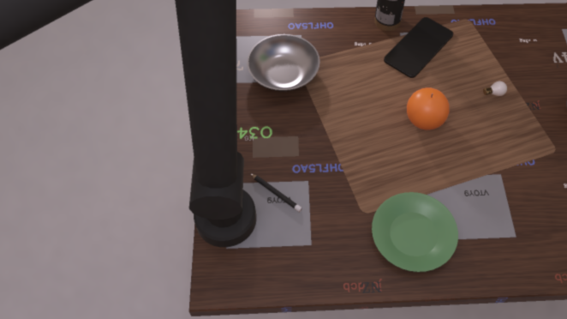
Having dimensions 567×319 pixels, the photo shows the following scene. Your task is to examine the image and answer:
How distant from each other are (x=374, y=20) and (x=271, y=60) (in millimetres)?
245

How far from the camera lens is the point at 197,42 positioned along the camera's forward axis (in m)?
0.62

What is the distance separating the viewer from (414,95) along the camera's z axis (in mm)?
1093

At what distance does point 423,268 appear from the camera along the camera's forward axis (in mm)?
965

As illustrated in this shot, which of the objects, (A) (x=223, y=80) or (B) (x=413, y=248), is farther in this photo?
(B) (x=413, y=248)

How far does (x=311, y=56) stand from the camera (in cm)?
120.0

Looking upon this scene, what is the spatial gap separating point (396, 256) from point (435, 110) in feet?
0.91

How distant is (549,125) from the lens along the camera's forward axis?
1.12 metres

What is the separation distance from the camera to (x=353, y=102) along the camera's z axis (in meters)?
1.16

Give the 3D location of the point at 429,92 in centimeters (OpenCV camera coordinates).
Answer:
(26.7, -12.3, 108.2)

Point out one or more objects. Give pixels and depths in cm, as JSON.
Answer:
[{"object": "plate", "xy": [414, 231], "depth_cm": 101.3}, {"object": "phone", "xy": [418, 47], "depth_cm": 122.1}, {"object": "pen", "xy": [277, 193], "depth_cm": 105.5}]

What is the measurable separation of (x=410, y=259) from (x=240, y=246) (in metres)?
0.28

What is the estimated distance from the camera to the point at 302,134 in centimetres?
112.9

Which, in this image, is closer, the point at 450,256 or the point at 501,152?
the point at 450,256

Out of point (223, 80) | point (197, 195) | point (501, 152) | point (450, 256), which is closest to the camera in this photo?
point (223, 80)

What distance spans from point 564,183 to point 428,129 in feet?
0.85

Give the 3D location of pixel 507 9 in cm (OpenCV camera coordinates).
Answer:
(49.1, -32.8, 128.3)

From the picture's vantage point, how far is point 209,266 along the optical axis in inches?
39.34
